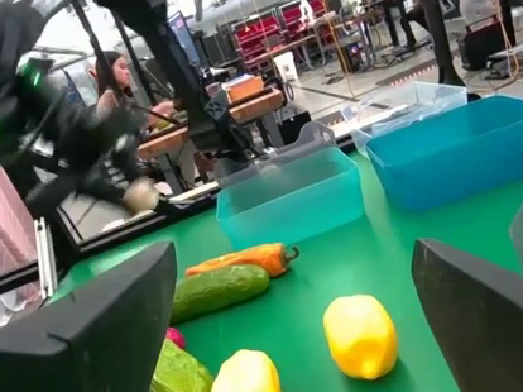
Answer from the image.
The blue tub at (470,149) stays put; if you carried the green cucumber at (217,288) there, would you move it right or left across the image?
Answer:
right
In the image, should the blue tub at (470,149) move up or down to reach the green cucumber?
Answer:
down
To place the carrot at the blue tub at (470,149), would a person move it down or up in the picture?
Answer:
up
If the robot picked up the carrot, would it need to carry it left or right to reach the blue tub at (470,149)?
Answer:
right
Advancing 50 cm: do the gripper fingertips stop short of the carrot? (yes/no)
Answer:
no
